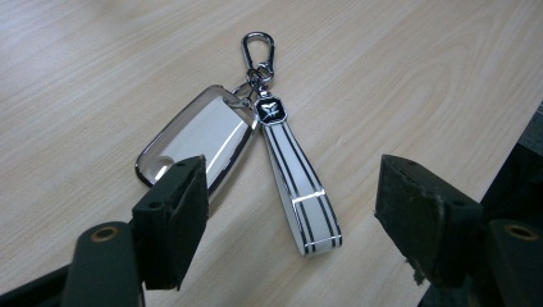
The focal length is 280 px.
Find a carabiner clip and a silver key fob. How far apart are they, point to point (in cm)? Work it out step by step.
Carabiner clip: pixel (264, 68), depth ≈ 17.4 cm
Silver key fob: pixel (211, 128), depth ≈ 14.1 cm
Difference across the image ≈ 4.8 cm
Depth difference = 17.4 - 14.1 = 3.3 cm
Straight-line distance = sqrt(difference across the image^2 + depth difference^2) = sqrt(4.8^2 + 3.3^2) = 5.8 cm
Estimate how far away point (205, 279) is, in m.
0.124
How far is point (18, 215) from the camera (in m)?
0.129
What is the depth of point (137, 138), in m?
0.151
